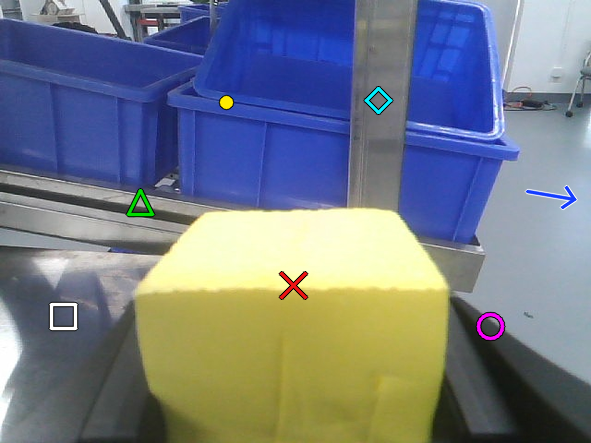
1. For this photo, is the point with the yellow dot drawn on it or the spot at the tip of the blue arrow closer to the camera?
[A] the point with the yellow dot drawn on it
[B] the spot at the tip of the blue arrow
[A]
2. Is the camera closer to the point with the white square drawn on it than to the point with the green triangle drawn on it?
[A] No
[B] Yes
[B]
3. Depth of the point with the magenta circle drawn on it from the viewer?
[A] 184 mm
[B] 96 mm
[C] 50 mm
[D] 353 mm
[B]
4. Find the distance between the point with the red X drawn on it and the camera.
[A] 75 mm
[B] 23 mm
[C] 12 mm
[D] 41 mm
[A]
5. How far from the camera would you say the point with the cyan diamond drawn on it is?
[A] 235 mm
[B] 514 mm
[B]
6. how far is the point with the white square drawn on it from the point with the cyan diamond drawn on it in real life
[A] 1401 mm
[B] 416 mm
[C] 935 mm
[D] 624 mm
[B]
